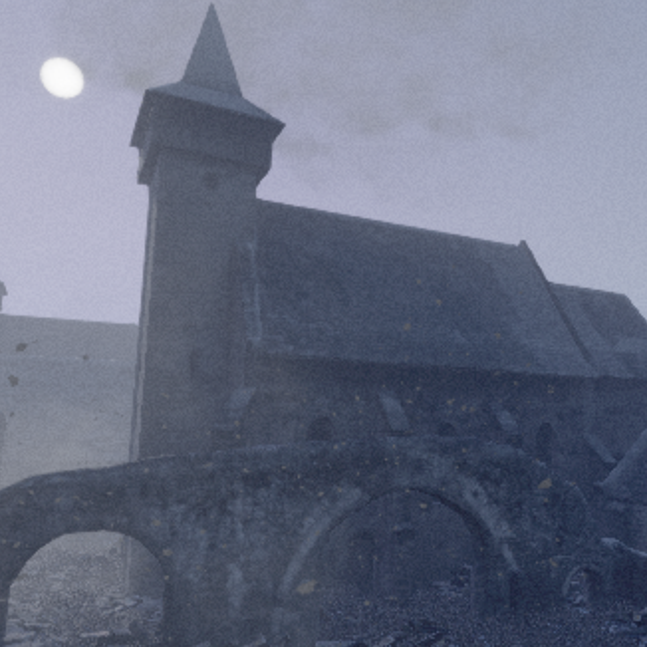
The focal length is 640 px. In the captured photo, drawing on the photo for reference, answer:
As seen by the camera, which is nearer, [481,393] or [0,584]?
[0,584]

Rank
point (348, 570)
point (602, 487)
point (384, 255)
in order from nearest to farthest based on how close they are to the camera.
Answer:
point (348, 570) < point (602, 487) < point (384, 255)

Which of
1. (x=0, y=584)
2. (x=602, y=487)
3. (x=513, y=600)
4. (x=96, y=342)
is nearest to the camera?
(x=0, y=584)

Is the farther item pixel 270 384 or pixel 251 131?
pixel 251 131

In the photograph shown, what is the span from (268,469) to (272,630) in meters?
3.52

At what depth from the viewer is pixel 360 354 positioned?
1982 centimetres

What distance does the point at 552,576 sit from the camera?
16.2 m

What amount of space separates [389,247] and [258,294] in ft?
21.5

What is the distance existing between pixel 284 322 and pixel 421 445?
6.47 meters

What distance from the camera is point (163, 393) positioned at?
2051cm

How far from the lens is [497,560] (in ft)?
51.9

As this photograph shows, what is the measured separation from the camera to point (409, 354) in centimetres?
2071

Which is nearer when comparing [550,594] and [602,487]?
[550,594]

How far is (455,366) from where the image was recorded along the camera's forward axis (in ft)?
67.9

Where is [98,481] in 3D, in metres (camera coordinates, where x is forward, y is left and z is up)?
(13.88, 4.43, -3.24)

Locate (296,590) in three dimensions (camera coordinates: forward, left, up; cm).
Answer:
(1455, 51, -607)

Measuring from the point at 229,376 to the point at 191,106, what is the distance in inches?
347

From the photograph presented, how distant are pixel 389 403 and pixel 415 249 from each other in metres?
7.95

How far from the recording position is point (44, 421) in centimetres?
3997

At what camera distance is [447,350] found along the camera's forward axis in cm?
2151

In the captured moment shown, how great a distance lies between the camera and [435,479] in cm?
1567

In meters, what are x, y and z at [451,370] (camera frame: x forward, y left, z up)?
(21.25, -4.46, -1.61)

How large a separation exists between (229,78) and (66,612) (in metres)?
17.6
